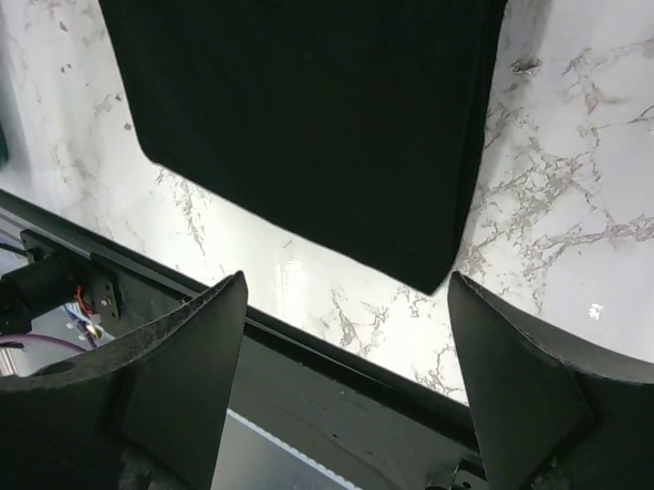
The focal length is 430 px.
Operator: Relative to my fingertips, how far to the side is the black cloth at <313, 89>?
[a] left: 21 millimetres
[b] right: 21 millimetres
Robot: a
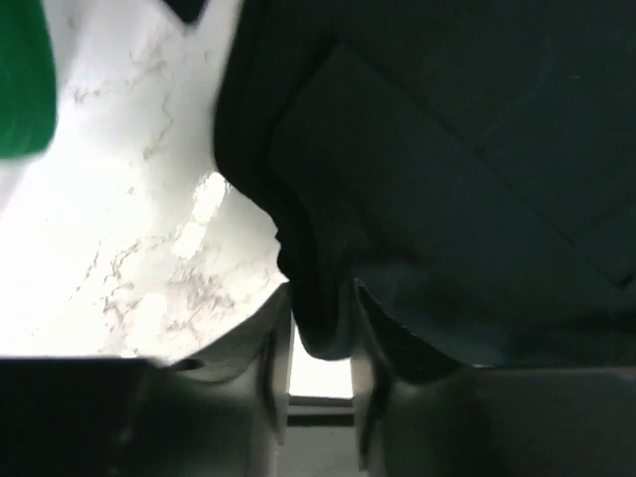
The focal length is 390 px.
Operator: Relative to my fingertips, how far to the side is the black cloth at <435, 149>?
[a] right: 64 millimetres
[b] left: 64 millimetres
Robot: a
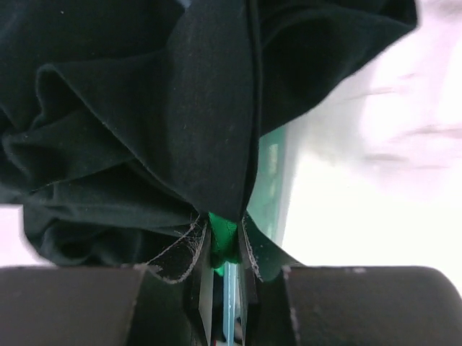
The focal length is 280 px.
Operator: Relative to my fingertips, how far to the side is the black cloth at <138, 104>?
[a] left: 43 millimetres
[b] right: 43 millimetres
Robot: a
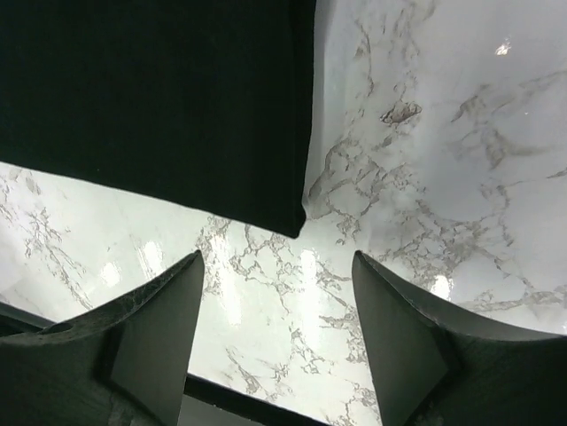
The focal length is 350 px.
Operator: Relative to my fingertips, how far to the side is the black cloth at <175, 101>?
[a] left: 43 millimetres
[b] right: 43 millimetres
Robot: a
